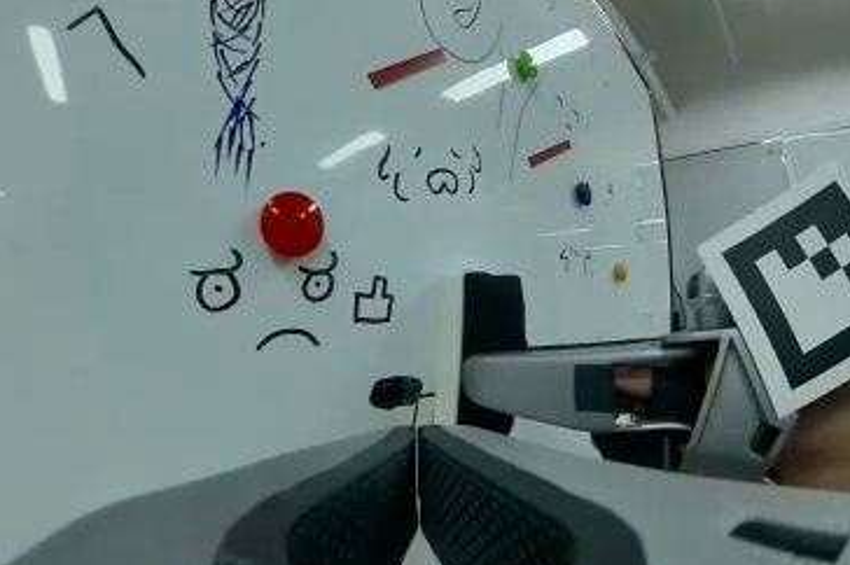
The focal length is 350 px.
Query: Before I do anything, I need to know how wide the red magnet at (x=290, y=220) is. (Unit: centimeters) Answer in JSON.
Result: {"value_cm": 3}
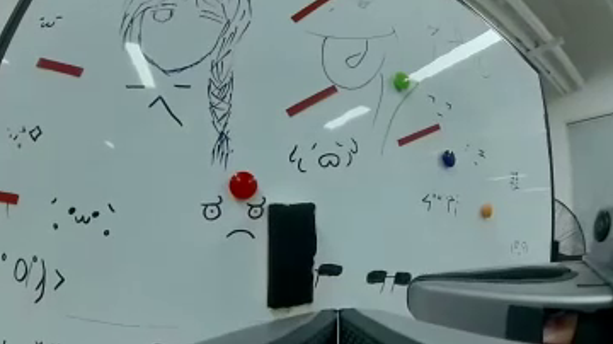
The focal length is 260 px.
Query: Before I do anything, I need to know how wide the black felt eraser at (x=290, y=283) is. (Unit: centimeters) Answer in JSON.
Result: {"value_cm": 5}
